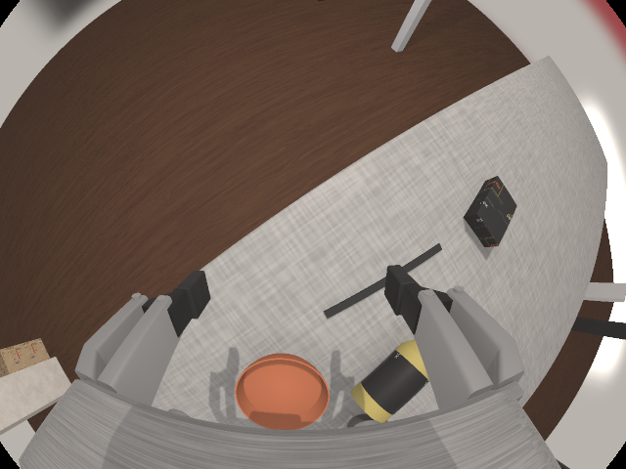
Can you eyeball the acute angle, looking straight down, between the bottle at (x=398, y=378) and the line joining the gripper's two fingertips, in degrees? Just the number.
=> 41
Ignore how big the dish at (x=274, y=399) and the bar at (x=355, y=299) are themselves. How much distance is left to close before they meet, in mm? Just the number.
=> 50
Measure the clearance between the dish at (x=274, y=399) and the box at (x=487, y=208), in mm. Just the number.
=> 255
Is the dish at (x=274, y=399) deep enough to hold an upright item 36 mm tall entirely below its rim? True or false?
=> False
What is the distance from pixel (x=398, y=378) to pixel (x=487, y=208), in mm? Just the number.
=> 228
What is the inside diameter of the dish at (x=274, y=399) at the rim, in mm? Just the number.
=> 94
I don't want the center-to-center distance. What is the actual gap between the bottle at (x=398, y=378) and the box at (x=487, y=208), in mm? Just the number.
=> 139
